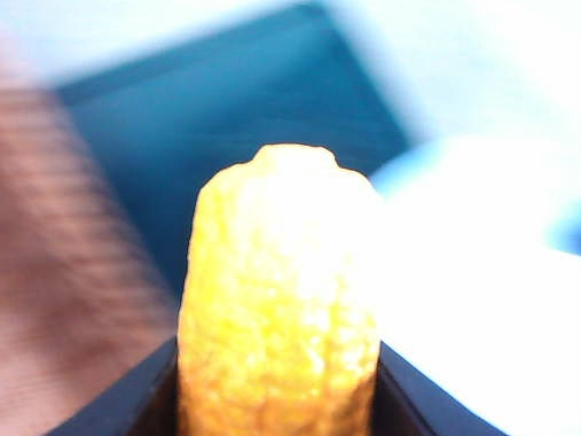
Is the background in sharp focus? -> No, it's blurry.
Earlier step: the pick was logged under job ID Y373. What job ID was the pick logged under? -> Y373
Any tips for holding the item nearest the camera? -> Grip it gently but firmly around its sides.
What's the camera depth reading for the spot at pixel [489, 379] (cm)? Roughly is fine. Answer in JSON. -> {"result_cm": 38}
Estimate depth: the spot at pixel [29, 363]. (in cm) Roughly is fine. Answer in JSON. -> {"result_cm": 24}
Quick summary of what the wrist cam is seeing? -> A bright yellow, bumpy object that looks like corn is close to the camera, with a blurry background of a dark teal rectangle, a brownish ridged area and overexposed white shapes.
The spot at pixel [20, 434] — depth (cm)? Roughly is fine. Answer in JSON. -> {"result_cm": 23}
